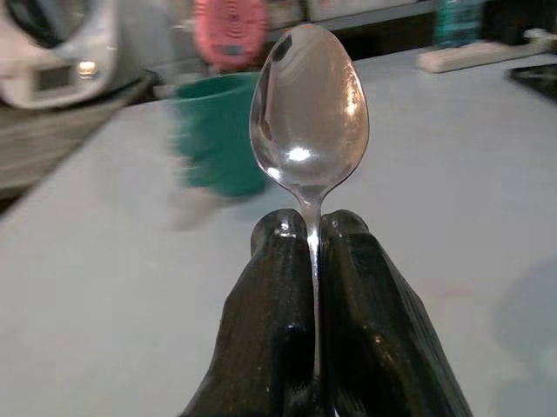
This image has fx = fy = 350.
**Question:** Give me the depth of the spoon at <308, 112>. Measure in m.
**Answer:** The spoon at <308, 112> sits about 0.117 metres away.

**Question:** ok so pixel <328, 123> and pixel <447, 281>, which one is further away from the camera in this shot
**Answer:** pixel <447, 281>

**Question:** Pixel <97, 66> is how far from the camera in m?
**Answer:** Maybe 0.797 metres.

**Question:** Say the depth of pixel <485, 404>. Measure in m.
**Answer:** The depth is 0.145 metres.

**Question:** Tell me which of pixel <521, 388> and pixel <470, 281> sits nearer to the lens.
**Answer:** Pretty sure it's pixel <521, 388>.

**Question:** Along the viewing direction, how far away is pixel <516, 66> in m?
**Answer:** Close to 0.550 metres.

